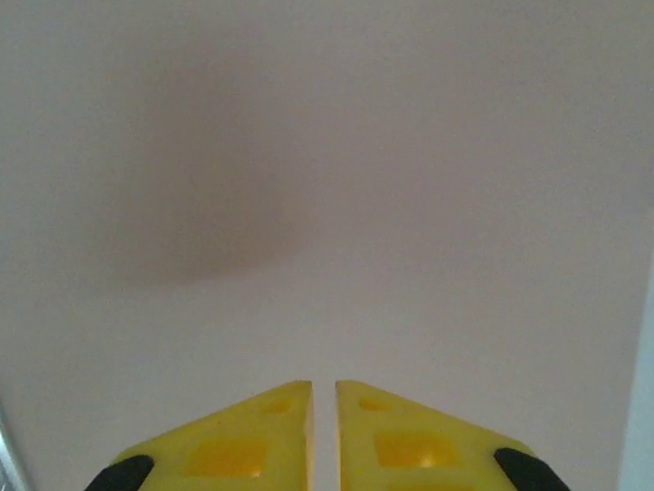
The point at (x=504, y=277) or the point at (x=604, y=476): which one is farther away from the camera?
Answer:
The point at (x=604, y=476)
The point at (x=412, y=12) or the point at (x=481, y=235): which one is farther away from the camera?
Answer:
The point at (x=481, y=235)
Checking: how far is the point at (x=120, y=337) from my camera right now (millimetres)? Roughly is fine.
Answer:
119 mm
In this photo, does the point at (x=118, y=261) lie less than 90 mm from the point the shot was taken from?
Answer:
No
Work out how far the point at (x=273, y=53) is from the camera's viewpoint. (in millimetres) Roughly is fine.
Answer:
105 mm
How far apart are the point at (x=120, y=337) and the point at (x=504, y=277) in real space, point to point (millimetres)? Roughly is fine.
Answer:
111 mm
How far do you reckon the point at (x=118, y=261) is from the point at (x=604, y=476) (millimetres)? Roughly is fine.
Answer:
202 mm
